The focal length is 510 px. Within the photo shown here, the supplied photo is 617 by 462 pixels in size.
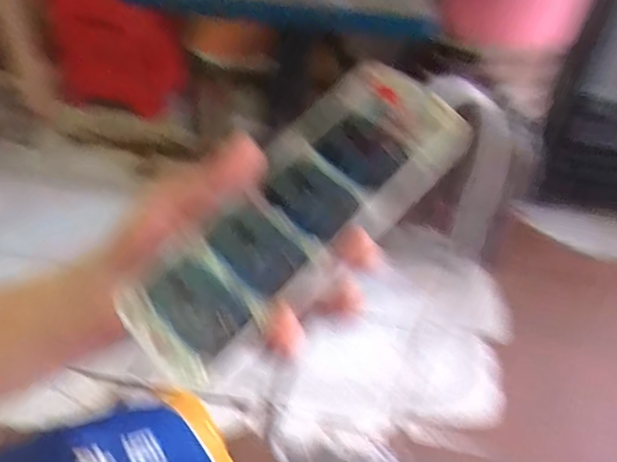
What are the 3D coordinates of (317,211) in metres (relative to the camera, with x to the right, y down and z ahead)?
(0.005, -0.010, 0.264)

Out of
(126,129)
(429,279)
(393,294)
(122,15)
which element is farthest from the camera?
(126,129)

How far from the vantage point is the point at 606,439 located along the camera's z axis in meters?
1.253

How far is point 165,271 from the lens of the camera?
0.858 ft

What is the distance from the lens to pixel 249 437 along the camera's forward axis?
1085 millimetres

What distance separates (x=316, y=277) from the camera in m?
0.266

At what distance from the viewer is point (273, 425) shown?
1.089m

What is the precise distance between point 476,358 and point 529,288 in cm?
38.0

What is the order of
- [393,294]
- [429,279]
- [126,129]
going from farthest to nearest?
[126,129], [429,279], [393,294]

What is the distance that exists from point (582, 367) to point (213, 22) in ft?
4.358

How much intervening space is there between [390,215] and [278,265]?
0.223 ft

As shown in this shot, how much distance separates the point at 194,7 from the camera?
1.414m

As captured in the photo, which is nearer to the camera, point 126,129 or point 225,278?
point 225,278

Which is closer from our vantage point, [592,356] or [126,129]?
[592,356]

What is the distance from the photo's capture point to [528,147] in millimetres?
1161

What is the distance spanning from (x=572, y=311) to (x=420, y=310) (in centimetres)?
47.2

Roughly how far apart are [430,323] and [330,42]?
0.713 m

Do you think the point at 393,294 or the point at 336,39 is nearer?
the point at 336,39

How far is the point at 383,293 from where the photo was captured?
4.378 ft

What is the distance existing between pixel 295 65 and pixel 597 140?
0.907m

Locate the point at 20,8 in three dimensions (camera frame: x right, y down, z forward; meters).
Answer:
(-0.952, -0.735, 1.697)

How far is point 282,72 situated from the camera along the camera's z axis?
1.296m

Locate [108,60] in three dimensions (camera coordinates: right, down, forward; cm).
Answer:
(-67.5, -57.7, 173.5)
